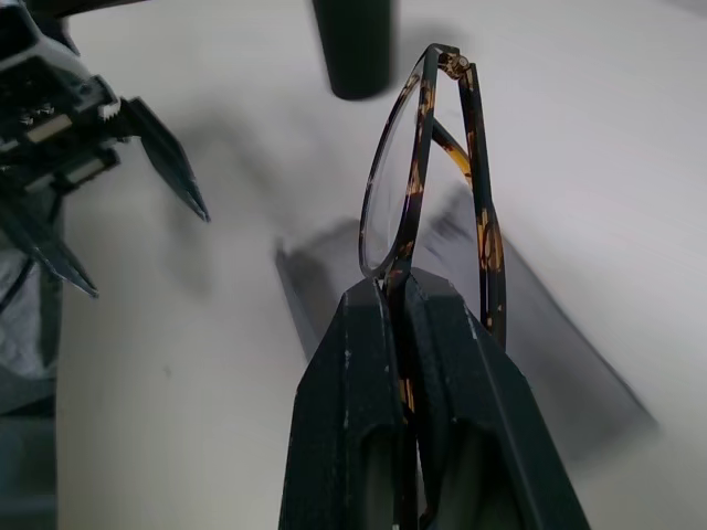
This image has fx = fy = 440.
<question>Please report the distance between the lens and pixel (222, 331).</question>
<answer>Estimated at 9.6 inches.</answer>
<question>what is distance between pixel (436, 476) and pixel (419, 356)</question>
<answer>Approximately 0.7 inches.</answer>
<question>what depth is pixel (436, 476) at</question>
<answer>The camera is 2.4 inches from pixel (436, 476).</answer>
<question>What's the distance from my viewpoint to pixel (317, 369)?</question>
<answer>2.6 inches, roughly.</answer>
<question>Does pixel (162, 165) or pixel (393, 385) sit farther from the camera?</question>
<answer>Pixel (162, 165) is further.</answer>
